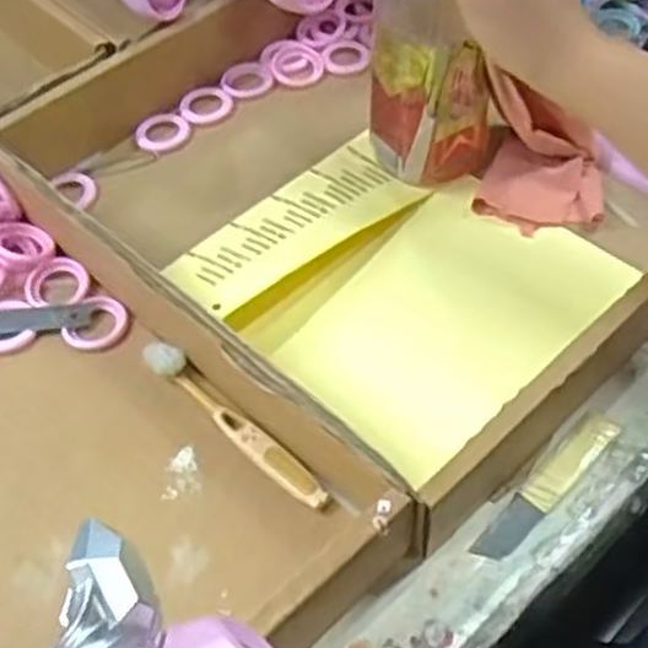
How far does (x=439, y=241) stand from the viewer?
21.57 inches

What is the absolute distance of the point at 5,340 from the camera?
52.6 cm

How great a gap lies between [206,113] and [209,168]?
55 mm

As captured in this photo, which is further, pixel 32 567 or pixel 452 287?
pixel 452 287

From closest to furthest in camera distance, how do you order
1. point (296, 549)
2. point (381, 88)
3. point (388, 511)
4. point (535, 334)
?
point (388, 511)
point (296, 549)
point (535, 334)
point (381, 88)

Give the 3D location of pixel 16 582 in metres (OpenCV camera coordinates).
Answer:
(-0.150, 0.126, 0.442)

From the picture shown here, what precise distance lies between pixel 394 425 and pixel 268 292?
0.103 m

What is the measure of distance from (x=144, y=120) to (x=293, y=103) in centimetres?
10.4

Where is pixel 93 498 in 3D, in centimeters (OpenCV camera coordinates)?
(-11.7, 9.0, 46.4)

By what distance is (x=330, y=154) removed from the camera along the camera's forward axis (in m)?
0.615

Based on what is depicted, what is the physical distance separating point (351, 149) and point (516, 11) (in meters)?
0.175

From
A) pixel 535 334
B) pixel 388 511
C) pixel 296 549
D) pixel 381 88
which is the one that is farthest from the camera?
pixel 381 88

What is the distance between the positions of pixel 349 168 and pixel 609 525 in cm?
28.3

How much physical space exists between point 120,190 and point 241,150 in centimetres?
8.4

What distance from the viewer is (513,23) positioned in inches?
18.10

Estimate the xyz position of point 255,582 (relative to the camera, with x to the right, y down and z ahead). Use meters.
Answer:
(-0.032, 0.123, 0.427)

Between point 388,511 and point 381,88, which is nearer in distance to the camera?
point 388,511

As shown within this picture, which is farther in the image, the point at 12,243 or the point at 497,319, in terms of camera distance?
the point at 12,243

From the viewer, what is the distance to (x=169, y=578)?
1.408ft

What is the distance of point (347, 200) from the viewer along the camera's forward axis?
56.9 cm

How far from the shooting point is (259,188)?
604 millimetres

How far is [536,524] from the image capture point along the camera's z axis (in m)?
0.443

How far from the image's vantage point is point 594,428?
0.471 meters
